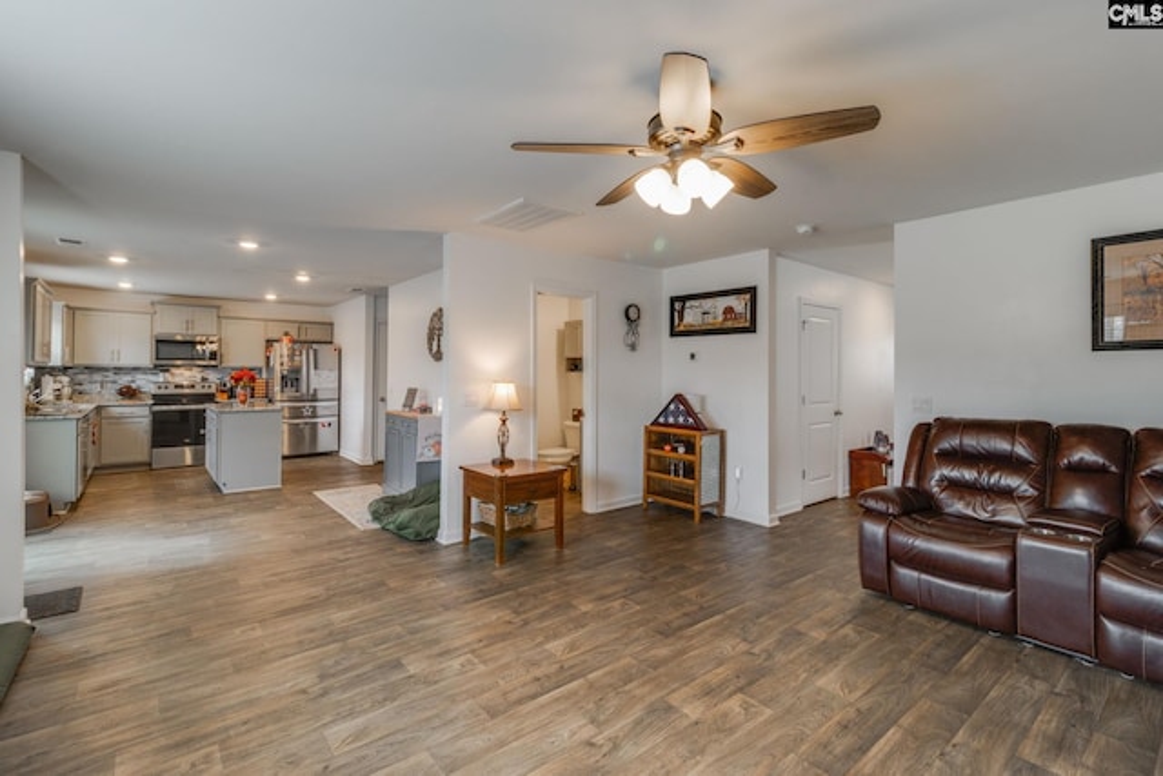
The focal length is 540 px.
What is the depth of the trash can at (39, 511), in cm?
453.5
